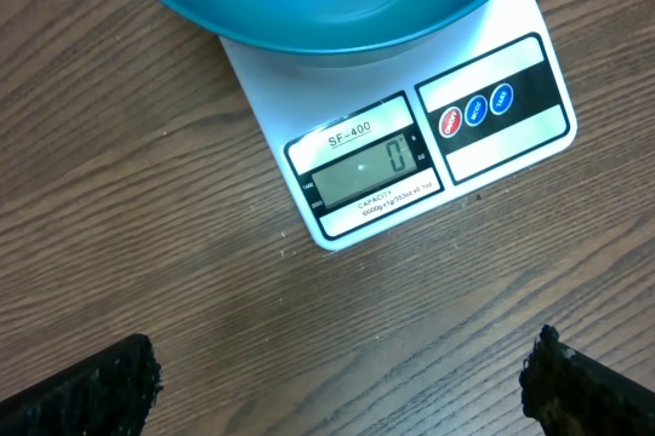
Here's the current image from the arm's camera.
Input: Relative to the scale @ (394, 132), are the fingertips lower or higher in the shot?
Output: lower
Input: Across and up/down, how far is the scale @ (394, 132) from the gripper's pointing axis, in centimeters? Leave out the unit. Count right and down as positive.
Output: 2.4, -2.3
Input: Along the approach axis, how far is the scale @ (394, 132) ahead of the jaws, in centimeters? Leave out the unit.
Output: 13.0
